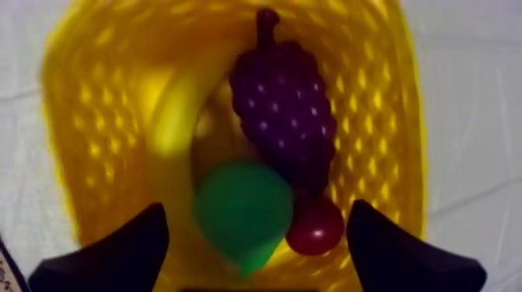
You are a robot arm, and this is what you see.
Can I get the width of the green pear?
About 5.6cm.
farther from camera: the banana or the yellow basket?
The banana.
